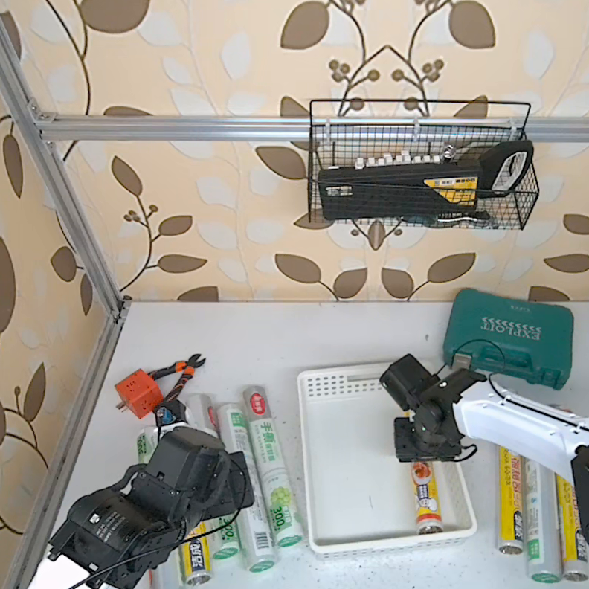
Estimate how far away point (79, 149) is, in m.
0.987
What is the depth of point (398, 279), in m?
1.212
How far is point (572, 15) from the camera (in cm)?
81.2
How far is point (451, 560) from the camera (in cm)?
87.1
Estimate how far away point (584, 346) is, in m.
1.159
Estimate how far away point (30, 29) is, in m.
0.835
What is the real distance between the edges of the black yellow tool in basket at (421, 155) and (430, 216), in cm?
9.3
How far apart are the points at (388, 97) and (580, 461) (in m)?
0.672
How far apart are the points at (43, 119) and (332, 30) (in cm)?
50.4
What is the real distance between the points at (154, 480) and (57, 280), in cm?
70.1
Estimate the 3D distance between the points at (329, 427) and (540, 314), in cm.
50.8
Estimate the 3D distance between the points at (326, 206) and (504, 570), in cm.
64.6
